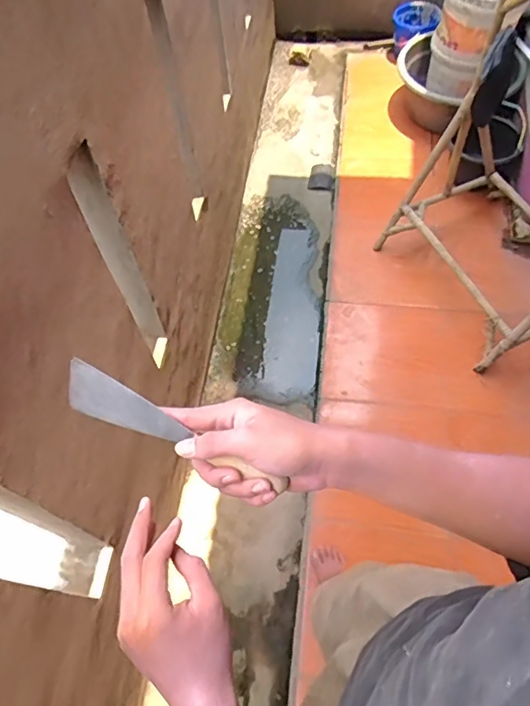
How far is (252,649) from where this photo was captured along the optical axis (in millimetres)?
1412

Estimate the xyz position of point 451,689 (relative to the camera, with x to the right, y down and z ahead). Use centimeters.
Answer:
(9.9, 17.8, 27.4)

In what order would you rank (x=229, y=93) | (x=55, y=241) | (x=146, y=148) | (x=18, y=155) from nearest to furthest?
(x=18, y=155) → (x=55, y=241) → (x=146, y=148) → (x=229, y=93)

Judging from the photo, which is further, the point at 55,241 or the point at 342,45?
the point at 342,45

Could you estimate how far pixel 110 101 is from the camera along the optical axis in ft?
2.82

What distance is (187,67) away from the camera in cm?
123.6

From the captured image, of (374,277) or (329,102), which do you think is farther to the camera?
(329,102)

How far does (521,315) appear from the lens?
1.81 m

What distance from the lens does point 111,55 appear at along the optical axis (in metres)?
0.84

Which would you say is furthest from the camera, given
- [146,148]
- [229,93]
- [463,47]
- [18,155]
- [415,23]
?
[415,23]

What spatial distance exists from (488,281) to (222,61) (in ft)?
3.86

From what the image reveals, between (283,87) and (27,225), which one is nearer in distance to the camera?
(27,225)

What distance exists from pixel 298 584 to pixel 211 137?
4.416 feet

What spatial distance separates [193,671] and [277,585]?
46.34 inches

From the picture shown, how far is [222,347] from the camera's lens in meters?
1.85

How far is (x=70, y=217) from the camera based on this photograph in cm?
77.5

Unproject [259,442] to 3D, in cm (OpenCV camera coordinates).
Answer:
(-0.4, 7.1, 41.3)

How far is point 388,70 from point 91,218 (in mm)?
1980

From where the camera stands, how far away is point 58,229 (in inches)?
29.39

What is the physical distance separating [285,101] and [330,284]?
1033 mm

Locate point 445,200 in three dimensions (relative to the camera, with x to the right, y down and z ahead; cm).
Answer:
(67.6, -57.0, 193.8)

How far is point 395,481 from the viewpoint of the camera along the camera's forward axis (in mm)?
429

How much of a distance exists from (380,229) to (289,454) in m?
1.76
